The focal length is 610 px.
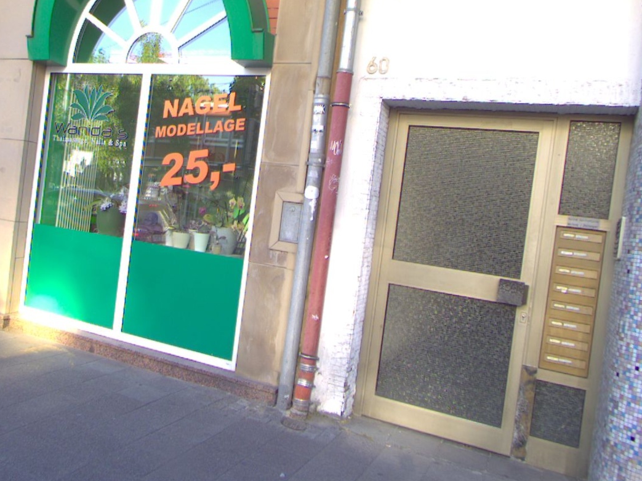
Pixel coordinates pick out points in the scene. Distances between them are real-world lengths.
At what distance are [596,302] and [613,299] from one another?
0.10 metres

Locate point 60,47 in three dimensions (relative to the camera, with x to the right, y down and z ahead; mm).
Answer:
(-2332, -1673, 5113)

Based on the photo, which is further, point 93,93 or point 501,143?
point 93,93

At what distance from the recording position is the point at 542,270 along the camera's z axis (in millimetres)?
4208

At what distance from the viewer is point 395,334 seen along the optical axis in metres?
4.50

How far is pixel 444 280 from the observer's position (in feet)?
14.6

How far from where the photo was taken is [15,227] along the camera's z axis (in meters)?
5.24

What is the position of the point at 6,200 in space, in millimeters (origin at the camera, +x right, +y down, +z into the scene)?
(-2911, -352, 5262)

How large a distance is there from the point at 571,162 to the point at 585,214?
331mm

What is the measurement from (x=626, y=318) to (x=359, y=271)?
158cm

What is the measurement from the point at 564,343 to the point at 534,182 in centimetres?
101

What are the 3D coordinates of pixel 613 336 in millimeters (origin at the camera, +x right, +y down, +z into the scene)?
(1751, 560, 4053)

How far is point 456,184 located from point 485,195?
0.68 feet

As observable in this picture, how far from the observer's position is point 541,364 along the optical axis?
4.21 metres

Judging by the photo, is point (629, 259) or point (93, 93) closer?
point (629, 259)

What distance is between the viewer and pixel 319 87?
14.2 feet

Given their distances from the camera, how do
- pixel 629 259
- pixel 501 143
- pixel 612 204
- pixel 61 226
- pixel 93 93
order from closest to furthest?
pixel 629 259, pixel 612 204, pixel 501 143, pixel 93 93, pixel 61 226

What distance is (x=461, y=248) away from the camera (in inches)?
173

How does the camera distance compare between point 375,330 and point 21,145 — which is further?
point 21,145

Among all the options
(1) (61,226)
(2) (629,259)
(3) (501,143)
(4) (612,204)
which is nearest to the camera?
(2) (629,259)

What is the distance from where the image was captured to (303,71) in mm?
4410

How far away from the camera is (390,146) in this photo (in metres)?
4.56

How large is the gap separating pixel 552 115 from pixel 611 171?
503 millimetres
